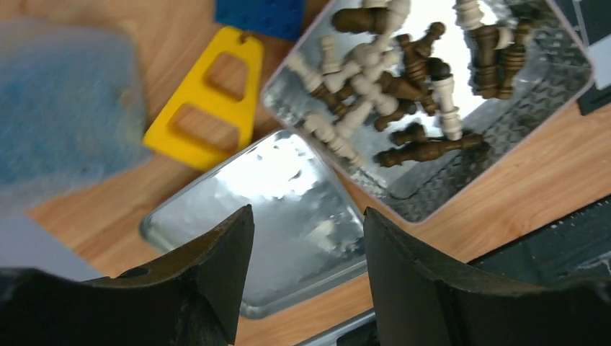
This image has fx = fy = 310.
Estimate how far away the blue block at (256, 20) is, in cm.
22.7
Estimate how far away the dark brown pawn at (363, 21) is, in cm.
22.4
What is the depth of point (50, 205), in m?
0.323
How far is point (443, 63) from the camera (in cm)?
23.9
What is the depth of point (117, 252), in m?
0.348
